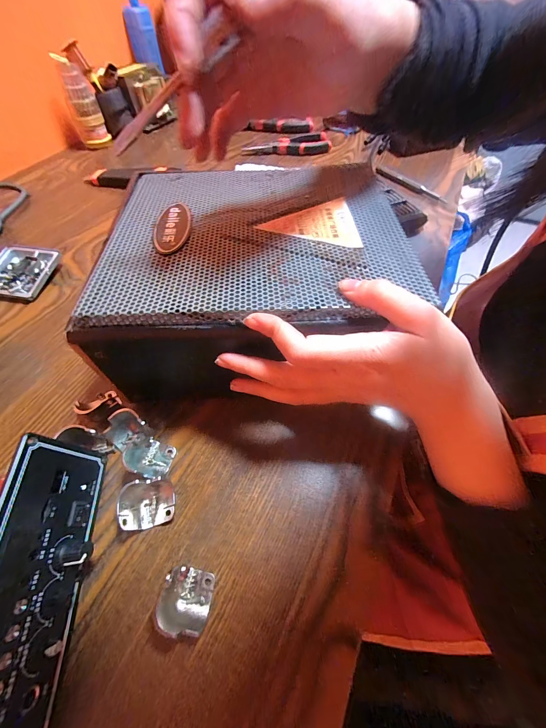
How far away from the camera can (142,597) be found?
17.4 cm

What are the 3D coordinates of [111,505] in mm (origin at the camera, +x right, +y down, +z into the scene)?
(-118, 103, 202)

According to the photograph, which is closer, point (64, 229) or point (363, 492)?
point (363, 492)

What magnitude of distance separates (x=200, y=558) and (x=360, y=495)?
120 millimetres

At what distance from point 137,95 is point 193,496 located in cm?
72.6

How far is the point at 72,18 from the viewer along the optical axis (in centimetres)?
58.6

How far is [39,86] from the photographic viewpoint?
0.716 meters

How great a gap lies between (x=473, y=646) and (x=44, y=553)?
396 mm

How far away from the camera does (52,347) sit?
0.912ft

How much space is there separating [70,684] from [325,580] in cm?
15.2

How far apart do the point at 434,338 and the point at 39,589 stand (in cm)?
25.6

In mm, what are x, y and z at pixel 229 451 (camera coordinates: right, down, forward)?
(-35, 71, 226)

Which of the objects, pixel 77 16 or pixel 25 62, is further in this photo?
pixel 25 62

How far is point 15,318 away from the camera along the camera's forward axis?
0.298 meters

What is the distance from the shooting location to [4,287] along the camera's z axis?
1.030 feet

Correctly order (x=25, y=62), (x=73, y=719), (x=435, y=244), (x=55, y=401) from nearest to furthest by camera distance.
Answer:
(x=73, y=719) < (x=55, y=401) < (x=435, y=244) < (x=25, y=62)

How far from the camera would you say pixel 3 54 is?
62.0 cm

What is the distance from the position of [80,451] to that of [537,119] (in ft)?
1.461

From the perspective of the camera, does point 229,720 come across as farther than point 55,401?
No

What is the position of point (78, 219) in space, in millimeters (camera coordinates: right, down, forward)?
(-283, -210, 405)

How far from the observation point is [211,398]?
0.800 feet

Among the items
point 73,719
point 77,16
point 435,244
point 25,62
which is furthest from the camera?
point 25,62

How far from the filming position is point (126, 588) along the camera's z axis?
0.176 m
